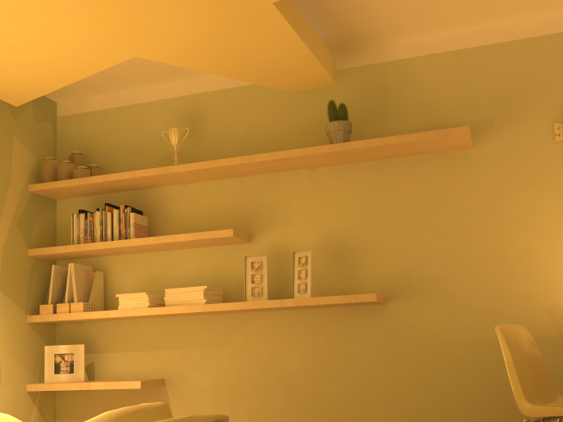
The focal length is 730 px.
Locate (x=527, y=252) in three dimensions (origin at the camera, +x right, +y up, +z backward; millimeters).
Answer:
(1256, -215, -3787)

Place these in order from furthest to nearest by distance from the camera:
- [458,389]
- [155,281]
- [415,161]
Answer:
[155,281] > [415,161] > [458,389]

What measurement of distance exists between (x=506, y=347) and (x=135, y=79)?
269 centimetres

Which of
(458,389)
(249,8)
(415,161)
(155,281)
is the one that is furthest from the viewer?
(155,281)

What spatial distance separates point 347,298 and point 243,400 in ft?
3.00

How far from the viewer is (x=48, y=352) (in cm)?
423

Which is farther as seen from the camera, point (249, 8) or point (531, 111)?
point (531, 111)

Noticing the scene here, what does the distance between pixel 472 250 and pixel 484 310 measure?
316 millimetres

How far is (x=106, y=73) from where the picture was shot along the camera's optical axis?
4357 millimetres

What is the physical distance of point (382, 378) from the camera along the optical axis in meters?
3.89

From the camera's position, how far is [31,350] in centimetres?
426

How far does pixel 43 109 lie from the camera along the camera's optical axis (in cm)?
465

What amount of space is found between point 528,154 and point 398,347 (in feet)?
4.00

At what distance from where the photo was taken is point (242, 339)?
4152 millimetres

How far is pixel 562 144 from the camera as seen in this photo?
3.83 metres

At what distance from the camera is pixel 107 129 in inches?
183

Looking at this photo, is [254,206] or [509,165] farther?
[254,206]

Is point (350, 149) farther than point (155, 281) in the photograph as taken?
No

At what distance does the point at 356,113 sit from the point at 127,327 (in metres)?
1.87

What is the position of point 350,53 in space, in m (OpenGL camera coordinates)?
(0.40, 0.91, -4.25)

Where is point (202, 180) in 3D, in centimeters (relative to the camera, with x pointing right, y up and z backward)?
(-47, 18, -436)

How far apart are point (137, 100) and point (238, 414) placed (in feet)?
6.72

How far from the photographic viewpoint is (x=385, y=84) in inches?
164
